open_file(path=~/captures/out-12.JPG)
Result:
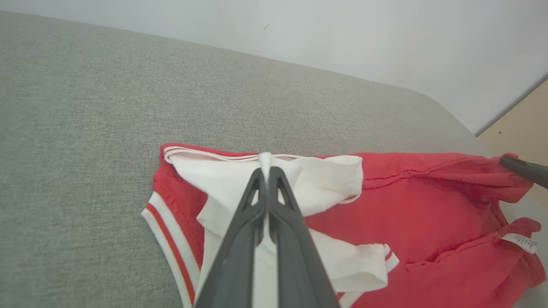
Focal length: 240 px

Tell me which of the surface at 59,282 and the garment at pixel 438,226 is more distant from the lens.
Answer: The garment at pixel 438,226
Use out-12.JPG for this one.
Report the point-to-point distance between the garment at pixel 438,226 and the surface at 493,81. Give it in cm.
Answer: Approx. 97.1 cm
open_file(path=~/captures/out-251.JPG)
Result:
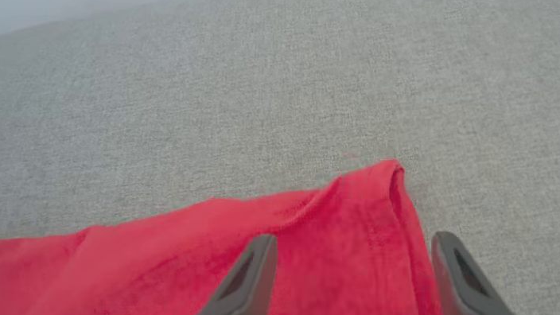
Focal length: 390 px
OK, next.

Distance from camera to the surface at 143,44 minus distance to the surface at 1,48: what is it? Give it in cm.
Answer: Approx. -5.2 cm
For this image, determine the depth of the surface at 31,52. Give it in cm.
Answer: Approx. 36.3 cm
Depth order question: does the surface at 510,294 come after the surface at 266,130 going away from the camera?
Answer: No
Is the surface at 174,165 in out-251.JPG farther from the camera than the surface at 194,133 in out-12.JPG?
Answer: Yes
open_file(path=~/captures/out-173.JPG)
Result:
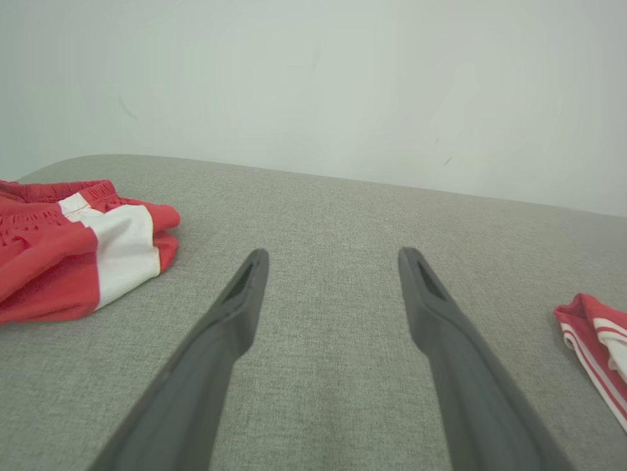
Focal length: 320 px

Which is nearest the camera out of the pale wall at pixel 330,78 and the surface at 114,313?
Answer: The surface at 114,313
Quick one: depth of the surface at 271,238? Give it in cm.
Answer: Approx. 27.1 cm
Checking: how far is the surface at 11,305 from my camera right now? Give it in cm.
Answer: Approx. 17.2 cm
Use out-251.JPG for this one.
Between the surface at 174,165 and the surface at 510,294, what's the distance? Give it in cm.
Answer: Approx. 19.2 cm
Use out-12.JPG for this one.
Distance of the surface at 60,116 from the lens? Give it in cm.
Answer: Approx. 16.4 cm
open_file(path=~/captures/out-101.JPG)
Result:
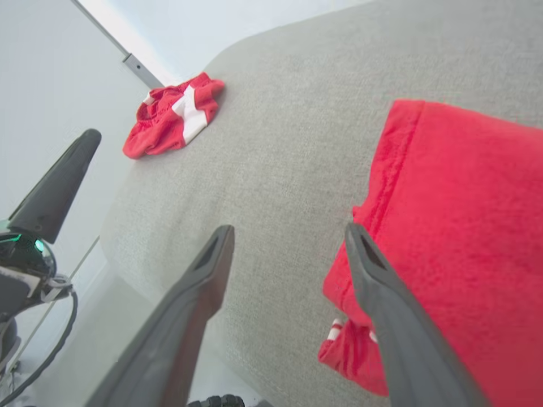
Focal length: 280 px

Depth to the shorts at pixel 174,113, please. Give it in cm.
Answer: Approx. 40.2 cm
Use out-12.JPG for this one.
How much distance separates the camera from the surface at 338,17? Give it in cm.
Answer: Approx. 54.9 cm
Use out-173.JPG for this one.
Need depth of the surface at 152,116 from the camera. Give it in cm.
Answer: Approx. 55.7 cm
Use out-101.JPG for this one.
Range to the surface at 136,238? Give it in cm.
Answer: Approx. 40.0 cm
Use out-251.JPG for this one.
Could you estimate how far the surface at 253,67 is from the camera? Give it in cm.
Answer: Approx. 28.0 cm
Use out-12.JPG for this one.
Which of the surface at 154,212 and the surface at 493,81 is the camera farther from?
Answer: The surface at 493,81
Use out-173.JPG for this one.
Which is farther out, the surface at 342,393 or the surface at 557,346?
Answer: The surface at 557,346
